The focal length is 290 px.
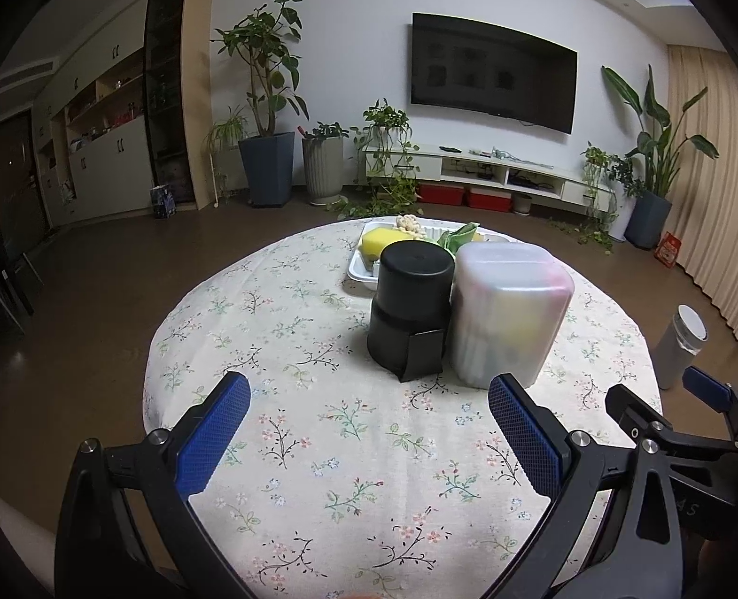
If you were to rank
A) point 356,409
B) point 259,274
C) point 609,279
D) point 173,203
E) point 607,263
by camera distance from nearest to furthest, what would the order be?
1. point 356,409
2. point 259,274
3. point 609,279
4. point 607,263
5. point 173,203

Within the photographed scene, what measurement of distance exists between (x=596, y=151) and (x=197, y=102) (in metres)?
3.220

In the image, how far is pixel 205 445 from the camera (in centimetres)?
7.1

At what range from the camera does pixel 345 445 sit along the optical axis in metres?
0.226

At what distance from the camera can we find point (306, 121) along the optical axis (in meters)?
1.831

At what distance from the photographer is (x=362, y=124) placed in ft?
6.094

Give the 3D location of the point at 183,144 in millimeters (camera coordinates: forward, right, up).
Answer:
(1749, -1507, 1246)

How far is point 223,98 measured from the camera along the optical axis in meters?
1.765

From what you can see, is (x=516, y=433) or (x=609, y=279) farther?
(x=609, y=279)

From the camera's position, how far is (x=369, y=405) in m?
0.260

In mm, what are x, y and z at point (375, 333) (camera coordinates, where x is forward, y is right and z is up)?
(292, 6, -34)

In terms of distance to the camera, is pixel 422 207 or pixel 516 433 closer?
pixel 516 433

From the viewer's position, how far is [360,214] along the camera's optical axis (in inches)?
70.91

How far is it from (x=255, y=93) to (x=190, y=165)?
78.1cm

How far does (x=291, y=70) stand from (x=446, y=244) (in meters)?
1.871

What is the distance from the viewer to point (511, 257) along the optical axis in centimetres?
24.4

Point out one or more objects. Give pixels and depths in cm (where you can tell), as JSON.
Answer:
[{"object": "frosted translucent container", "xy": [506, 312], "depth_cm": 21.7}, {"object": "white tray", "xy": [358, 270], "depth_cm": 40.7}, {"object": "black cylindrical container", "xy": [410, 307], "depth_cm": 25.1}, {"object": "round table", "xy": [295, 462], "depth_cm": 21.0}, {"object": "grey cylindrical bin", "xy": [678, 347]}]

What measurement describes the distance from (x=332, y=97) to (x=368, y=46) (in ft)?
1.624
